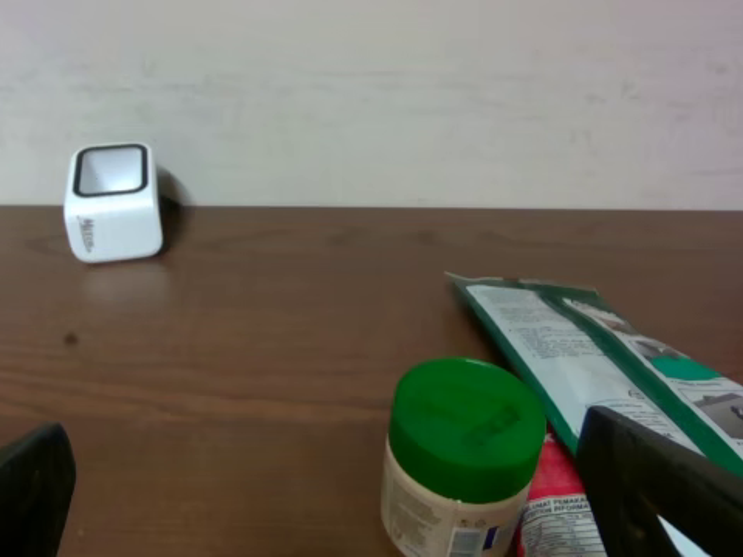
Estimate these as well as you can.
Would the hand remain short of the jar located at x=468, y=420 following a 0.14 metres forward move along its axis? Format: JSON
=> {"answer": false}
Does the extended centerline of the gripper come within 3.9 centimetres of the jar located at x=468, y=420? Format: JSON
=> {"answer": false}
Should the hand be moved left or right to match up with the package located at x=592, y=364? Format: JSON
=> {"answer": "right"}
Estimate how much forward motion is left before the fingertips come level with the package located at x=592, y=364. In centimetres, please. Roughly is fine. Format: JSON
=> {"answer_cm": 18}
